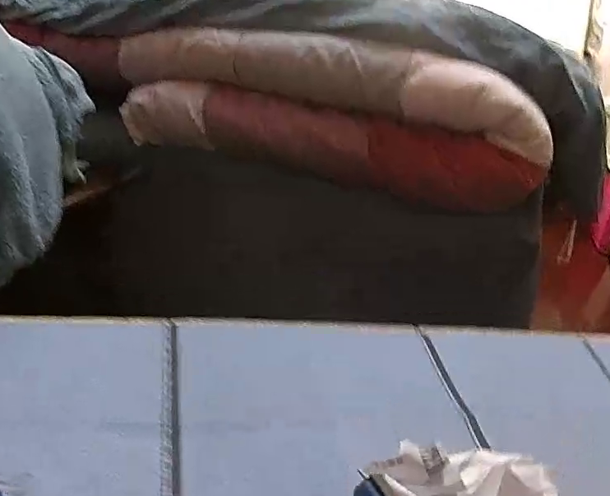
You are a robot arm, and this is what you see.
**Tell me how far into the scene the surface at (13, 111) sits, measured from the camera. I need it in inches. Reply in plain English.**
The depth of the surface at (13, 111) is 18.4 inches.

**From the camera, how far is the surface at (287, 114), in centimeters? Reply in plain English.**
The z-distance from the camera to the surface at (287, 114) is 59.7 centimeters.

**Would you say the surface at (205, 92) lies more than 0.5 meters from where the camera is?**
Yes.

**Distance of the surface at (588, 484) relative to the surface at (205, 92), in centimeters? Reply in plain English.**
Straight-line distance, the surface at (205, 92) to the surface at (588, 484): 59.2 centimeters.

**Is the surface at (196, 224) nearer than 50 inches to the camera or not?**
Yes.

